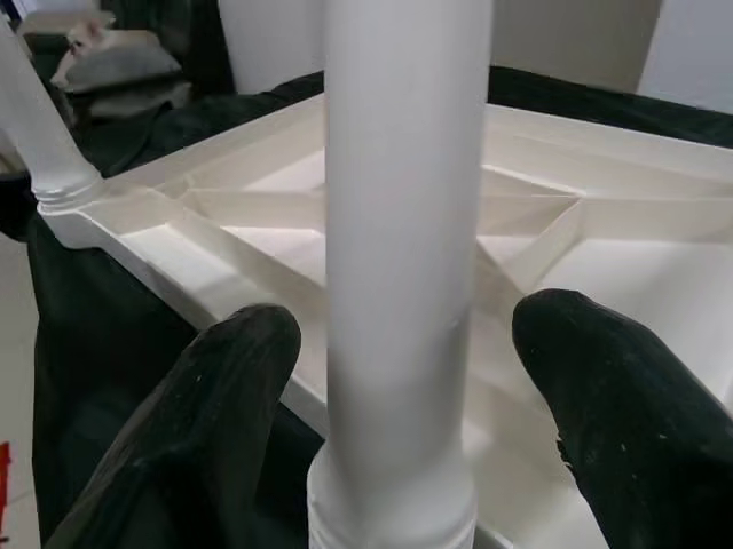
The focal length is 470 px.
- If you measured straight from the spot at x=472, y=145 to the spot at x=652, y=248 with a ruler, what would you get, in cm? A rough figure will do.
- Looks like 23 cm.
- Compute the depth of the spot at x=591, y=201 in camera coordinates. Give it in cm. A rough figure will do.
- Around 27 cm.
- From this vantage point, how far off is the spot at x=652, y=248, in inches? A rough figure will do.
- Maybe 10 in.
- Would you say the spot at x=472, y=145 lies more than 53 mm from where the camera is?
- Yes.
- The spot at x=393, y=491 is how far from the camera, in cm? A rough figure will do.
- Around 10 cm.
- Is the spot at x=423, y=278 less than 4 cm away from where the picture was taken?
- No.
